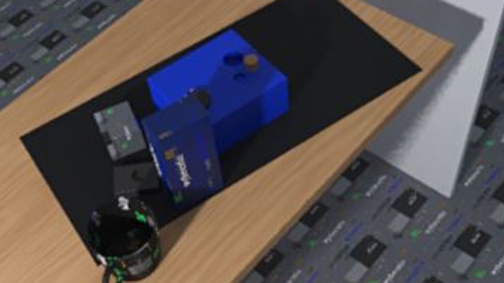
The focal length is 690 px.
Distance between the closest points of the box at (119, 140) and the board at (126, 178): 26 millimetres
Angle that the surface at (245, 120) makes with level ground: 90 degrees
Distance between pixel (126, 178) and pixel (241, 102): 215 millimetres
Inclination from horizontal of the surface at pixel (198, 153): 90 degrees
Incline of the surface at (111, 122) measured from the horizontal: 0 degrees
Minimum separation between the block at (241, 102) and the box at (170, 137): 9 millimetres
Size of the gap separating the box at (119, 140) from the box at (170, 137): 93 millimetres
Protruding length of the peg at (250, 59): 18 millimetres
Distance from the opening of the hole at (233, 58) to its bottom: 18 millimetres
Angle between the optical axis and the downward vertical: 38 degrees
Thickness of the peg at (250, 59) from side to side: 22 millimetres
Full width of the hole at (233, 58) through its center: 35 millimetres
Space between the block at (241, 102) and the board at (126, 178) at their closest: 60 millimetres
